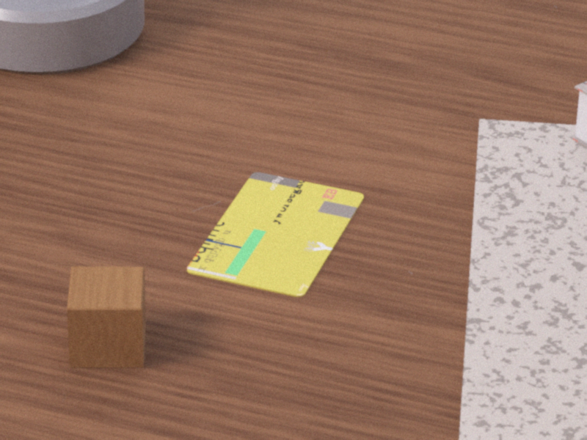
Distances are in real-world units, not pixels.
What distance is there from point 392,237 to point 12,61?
0.226 m

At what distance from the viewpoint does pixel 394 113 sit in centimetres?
116.0

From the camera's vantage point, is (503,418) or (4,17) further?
(4,17)

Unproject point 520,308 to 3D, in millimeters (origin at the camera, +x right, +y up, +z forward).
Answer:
(96, -37, 1024)

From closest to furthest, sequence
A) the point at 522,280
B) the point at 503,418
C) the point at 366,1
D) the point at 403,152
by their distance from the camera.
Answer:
the point at 503,418
the point at 522,280
the point at 403,152
the point at 366,1

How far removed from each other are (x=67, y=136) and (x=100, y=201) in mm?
59

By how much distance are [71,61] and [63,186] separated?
10.0 cm

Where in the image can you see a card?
(276, 234)

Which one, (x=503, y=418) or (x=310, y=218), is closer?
(x=503, y=418)

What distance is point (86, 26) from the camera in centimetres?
117.3

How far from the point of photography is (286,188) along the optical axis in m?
1.102

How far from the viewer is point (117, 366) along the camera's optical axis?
988 mm

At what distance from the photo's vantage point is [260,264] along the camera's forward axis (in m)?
1.051

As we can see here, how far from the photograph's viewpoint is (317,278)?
3.427 ft

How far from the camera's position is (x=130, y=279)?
0.989m

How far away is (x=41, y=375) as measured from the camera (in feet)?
3.229

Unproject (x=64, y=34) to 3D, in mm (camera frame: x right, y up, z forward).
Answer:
(-110, 90, 1171)

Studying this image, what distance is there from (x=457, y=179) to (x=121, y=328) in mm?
207
